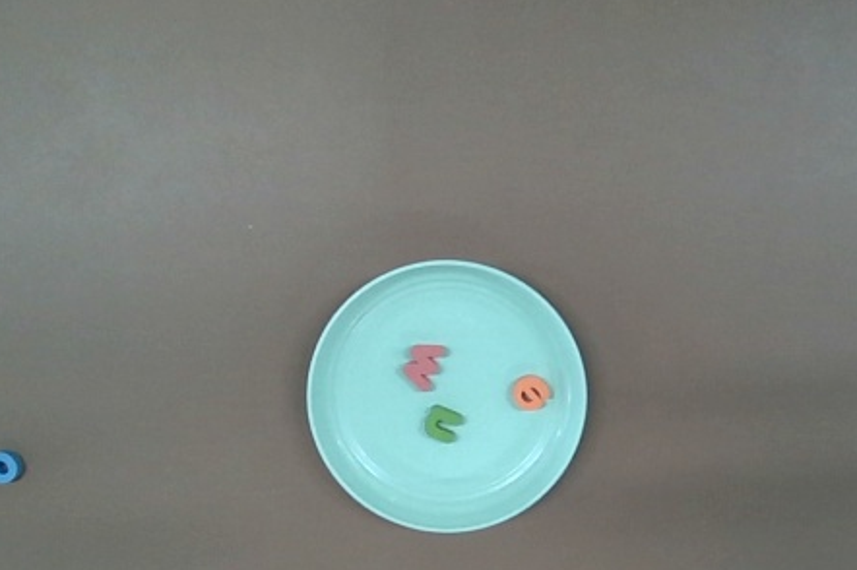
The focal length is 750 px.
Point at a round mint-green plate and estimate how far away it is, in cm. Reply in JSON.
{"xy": [476, 479], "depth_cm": 57.0}
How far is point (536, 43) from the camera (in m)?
0.507
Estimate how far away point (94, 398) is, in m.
0.566
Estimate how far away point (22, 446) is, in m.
0.575
